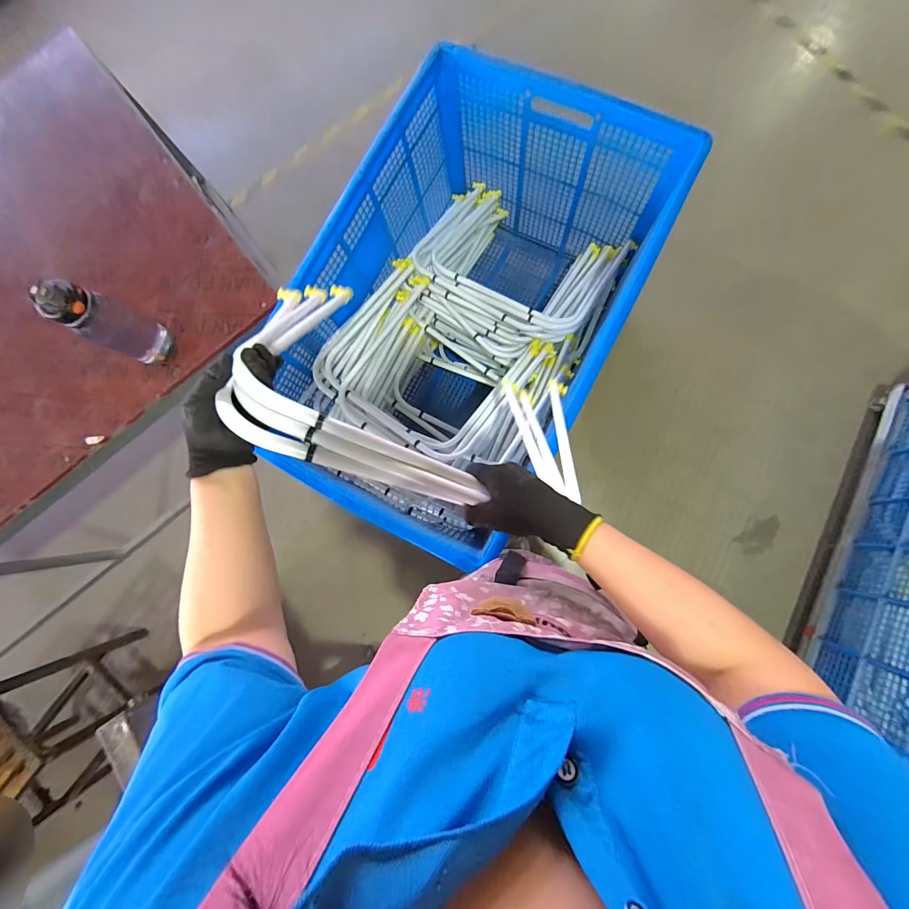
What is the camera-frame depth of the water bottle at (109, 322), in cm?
75.0
